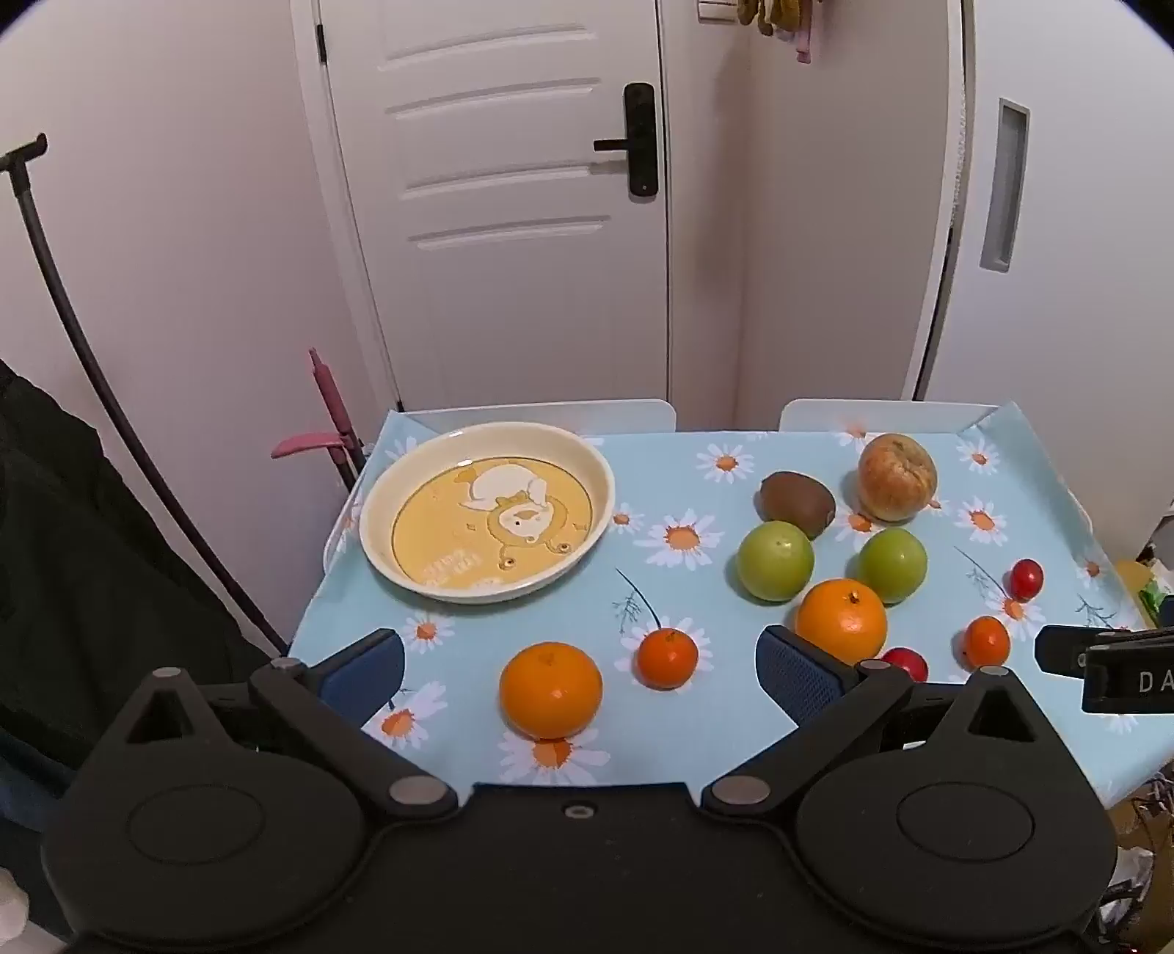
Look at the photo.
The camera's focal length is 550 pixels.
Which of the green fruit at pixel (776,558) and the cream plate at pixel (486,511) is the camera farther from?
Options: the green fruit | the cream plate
the cream plate
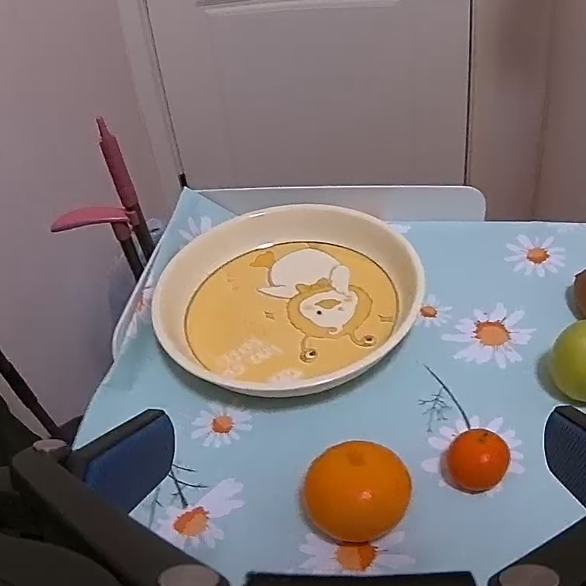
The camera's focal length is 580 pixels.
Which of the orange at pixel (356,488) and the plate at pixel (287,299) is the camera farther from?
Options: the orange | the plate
the plate
